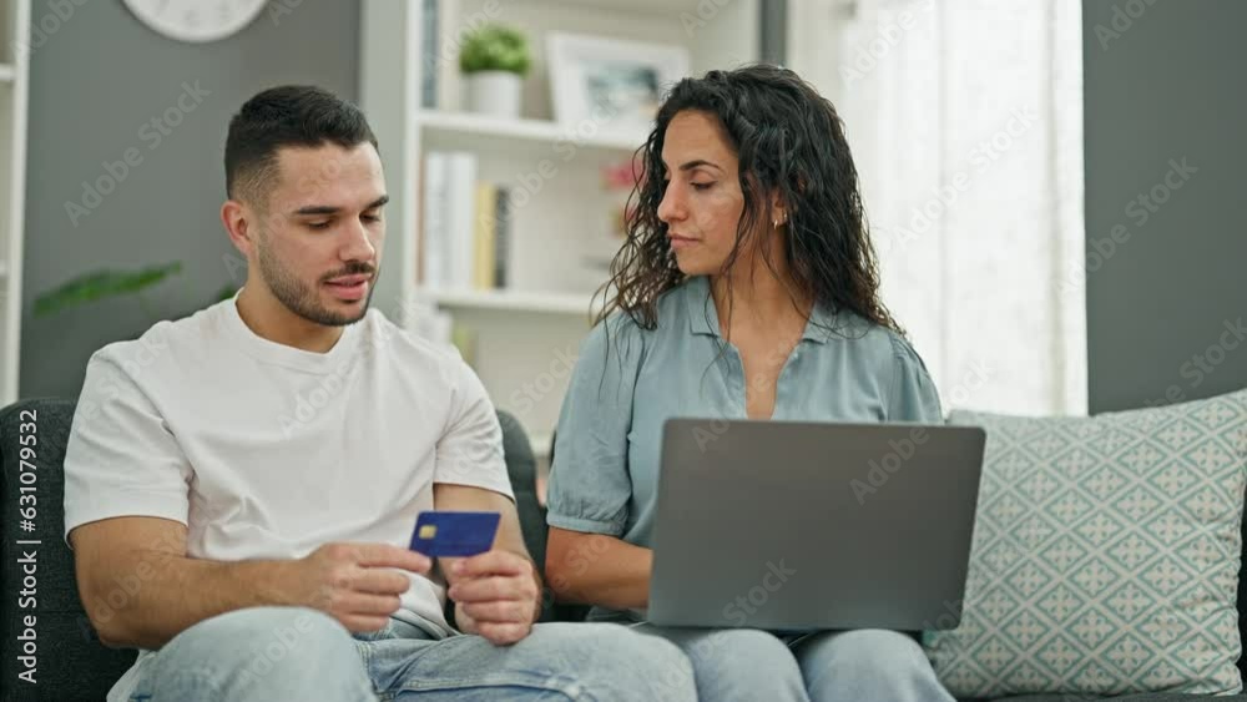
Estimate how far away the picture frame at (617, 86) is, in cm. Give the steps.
Opposite edges: (546, 72), (689, 72)
Real size ~ 35.6 cm
Size in the image = 689 - 546 = 143 px
Focal length ~ 1330 px
Distance from the camera = focal length * real size / size in the image = 1330 * 35.6 / 143 = 331.1 cm
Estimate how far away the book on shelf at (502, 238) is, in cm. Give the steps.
Opposite edges: (504, 186), (501, 289)
Real size ~ 24.5 cm
Size in the image = sqrt((504 - 501)**2 + (289 - 186)**2) = 103 px
Distance from the camera = focal length * real size / size in the image = 1330 * 24.5 / 103 = 316.4 cm
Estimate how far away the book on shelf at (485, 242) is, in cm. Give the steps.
Opposite edges: (485, 182), (483, 289)
Real size ~ 25.4 cm
Size in the image = sqrt((485 - 483)**2 + (289 - 182)**2) = 107 px
Distance from the camera = focal length * real size / size in the image = 1330 * 25.4 / 107 = 315.7 cm
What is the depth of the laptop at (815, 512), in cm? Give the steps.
Opposite edges: (651, 523), (975, 531)
Real size ~ 32.8 cm
Size in the image = sqrt((975 - 651)**2 + (531 - 523)**2) = 324 px
Distance from the camera = focal length * real size / size in the image = 1330 * 32.8 / 324 = 134.6 cm
